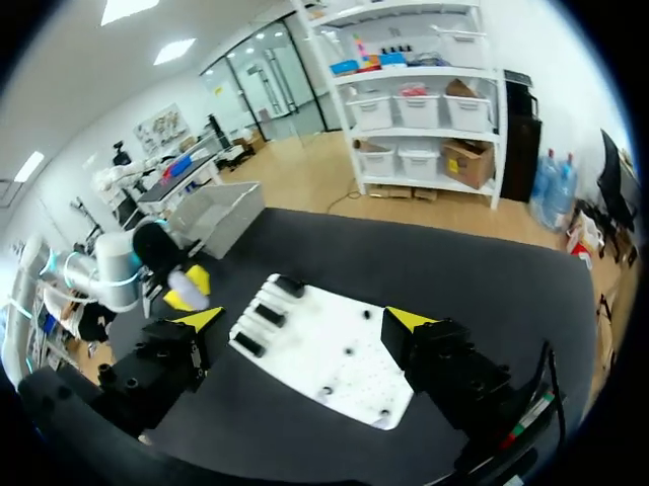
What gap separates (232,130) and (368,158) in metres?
3.883

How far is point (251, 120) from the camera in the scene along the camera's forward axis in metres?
3.969

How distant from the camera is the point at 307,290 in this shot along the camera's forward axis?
0.351 metres

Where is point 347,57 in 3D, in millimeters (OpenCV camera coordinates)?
(306, -1558, 1359)

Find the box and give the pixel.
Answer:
[218,211]

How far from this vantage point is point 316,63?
258.8 cm

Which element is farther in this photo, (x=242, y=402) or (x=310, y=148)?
(x=310, y=148)

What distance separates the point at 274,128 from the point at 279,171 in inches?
70.09

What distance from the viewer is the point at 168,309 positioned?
42.5 centimetres

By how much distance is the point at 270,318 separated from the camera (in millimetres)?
307

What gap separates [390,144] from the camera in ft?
4.824

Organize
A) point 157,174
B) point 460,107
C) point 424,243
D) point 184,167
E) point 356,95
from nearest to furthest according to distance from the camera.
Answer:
point 424,243, point 460,107, point 356,95, point 184,167, point 157,174

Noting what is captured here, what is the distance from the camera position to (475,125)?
89.9cm

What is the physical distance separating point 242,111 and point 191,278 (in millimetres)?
4695

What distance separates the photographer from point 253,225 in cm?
56.9

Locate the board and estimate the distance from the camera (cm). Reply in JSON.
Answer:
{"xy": [325, 354], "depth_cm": 26.1}

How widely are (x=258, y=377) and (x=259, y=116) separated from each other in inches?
180.54

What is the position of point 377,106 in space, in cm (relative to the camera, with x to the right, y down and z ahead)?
(43.0, -85.0, 117.5)

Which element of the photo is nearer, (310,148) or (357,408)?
(357,408)
